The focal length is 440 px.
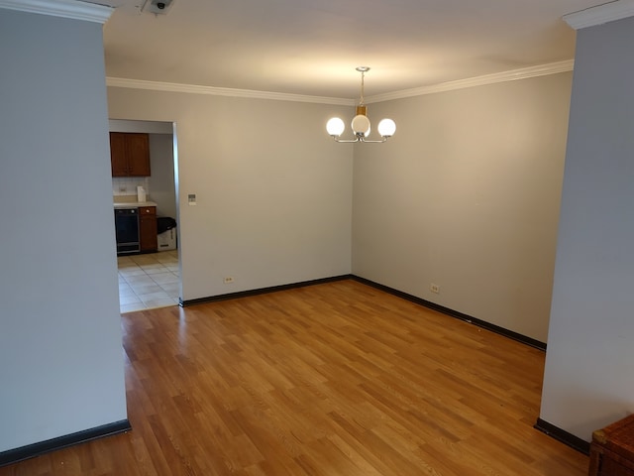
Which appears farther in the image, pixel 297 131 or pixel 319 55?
pixel 297 131

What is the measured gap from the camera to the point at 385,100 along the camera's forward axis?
563cm

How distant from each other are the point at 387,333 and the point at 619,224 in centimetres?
258

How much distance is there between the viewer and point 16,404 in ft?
8.39

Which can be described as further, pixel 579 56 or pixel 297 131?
pixel 297 131

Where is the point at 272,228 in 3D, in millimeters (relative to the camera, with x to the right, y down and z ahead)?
(-592, -126, 5871)

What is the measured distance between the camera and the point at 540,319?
13.7 feet

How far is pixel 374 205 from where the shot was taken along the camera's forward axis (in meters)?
6.02

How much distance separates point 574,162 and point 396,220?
3112 millimetres

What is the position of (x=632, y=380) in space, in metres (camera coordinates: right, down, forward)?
(1.77, 0.80, 2.46)

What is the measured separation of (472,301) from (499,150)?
1.66 m

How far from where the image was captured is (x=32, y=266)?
2518 millimetres

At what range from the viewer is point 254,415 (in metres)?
3.10

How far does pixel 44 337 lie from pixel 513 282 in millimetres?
4002

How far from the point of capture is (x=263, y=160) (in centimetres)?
565

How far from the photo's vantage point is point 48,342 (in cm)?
260

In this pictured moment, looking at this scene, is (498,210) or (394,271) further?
(394,271)

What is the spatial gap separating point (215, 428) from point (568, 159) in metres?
2.84

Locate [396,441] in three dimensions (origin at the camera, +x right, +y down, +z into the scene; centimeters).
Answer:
(51, 131, 281)

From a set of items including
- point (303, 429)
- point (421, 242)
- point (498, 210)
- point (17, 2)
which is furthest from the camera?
point (421, 242)

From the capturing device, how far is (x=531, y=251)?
4.18 m

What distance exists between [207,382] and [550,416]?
8.28ft

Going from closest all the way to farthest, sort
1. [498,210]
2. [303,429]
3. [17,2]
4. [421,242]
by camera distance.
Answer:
[17,2] → [303,429] → [498,210] → [421,242]
